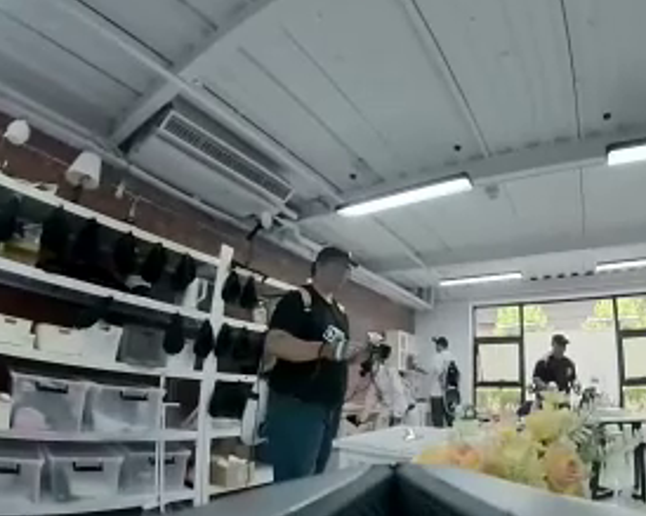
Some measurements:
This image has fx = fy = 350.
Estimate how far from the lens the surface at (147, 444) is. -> ~2.21 m
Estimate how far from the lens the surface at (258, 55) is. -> ~2.19 m
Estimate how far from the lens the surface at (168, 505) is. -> ~2.15 m
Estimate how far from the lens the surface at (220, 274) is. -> ~2.76 m
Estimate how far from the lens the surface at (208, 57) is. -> ~1.98 m
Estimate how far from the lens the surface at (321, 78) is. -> ~2.33 m
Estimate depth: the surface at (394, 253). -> ~5.13 m
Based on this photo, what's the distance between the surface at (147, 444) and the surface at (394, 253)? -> ~3.95 m
